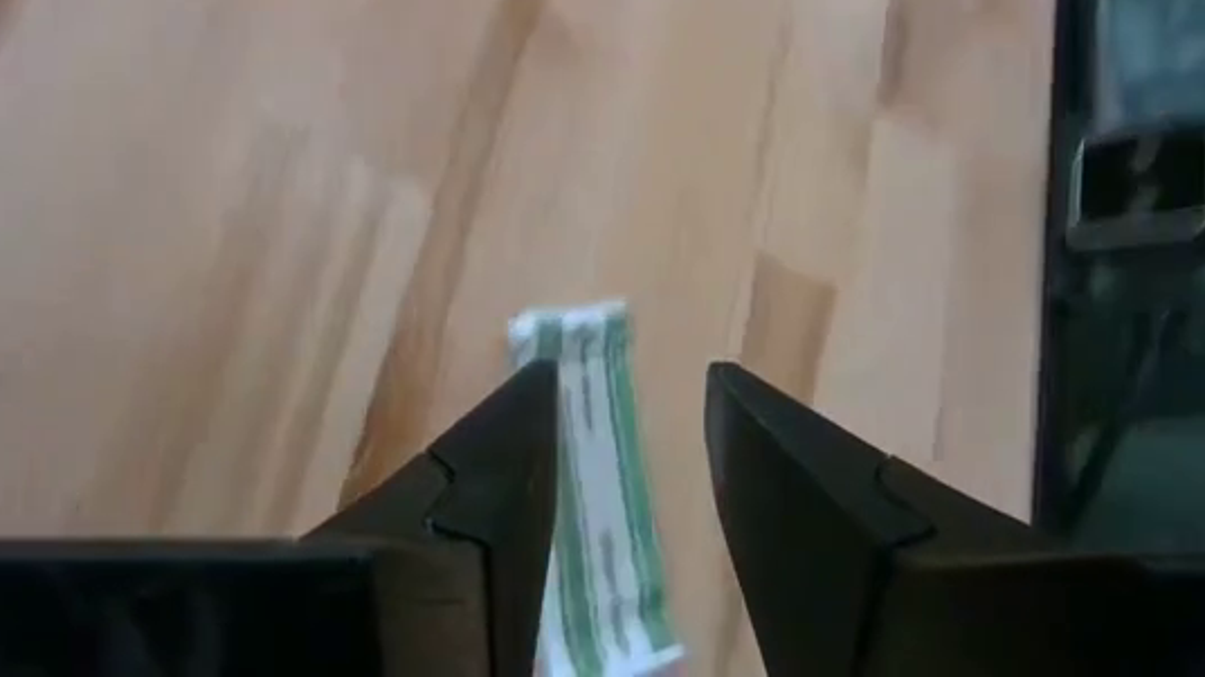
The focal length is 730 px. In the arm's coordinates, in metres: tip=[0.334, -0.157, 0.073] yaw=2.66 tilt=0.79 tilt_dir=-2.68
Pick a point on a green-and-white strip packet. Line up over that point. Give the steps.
Green-and-white strip packet: at (610, 635)
Spot straight below the gripper: (461, 430)
Gap right in the image ≈ 0.040 m
Gap up in the image ≈ -0.048 m
Image right, in the arm's axes = (cos(yaw), sin(yaw)) = (cos(2.66), sin(2.66)) = (-0.886, 0.463)
Image up, in the arm's axes = (-sin(yaw), cos(yaw)) = (-0.463, -0.886)
Move = gap right · image right + gap up · image up = 0.040 · (-0.886, 0.463) + (-0.048) · (-0.463, -0.886) = (-0.013, 0.061) m
New position = tip + move = (0.334, -0.157) + (-0.013, 0.061) = (0.321, -0.096) m
Length of the move = √((-0.013)² + 0.061²) = 0.062 m
Lined up before the move (within 0.02 m)? 0.062 ≥ 0.02, so no
